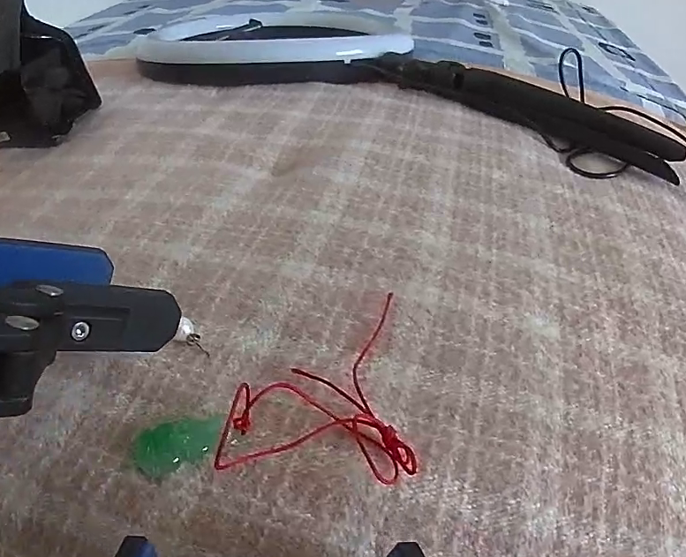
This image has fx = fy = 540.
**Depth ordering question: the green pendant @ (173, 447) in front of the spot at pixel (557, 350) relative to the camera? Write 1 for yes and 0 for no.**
1

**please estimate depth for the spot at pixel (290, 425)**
15.7 centimeters

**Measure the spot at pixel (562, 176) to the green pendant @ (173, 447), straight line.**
26.6 centimeters

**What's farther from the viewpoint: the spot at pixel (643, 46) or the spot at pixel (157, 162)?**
the spot at pixel (643, 46)

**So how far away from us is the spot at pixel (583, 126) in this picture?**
34.0 centimeters

